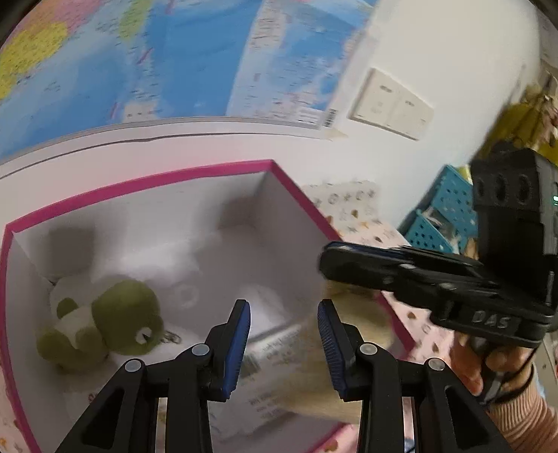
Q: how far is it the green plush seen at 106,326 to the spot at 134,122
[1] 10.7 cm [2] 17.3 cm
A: [2] 17.3 cm
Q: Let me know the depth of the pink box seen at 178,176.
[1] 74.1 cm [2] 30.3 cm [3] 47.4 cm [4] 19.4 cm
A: [4] 19.4 cm
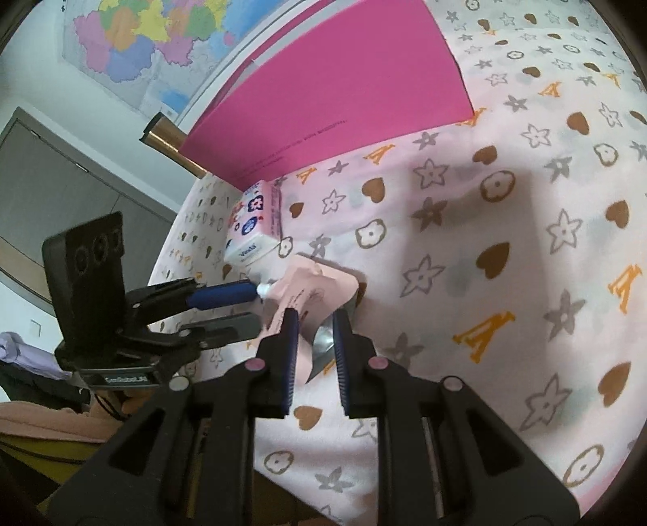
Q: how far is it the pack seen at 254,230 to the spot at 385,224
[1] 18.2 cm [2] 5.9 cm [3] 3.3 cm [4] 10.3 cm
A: [4] 10.3 cm
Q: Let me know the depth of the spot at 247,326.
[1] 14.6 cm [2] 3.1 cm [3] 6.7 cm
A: [1] 14.6 cm
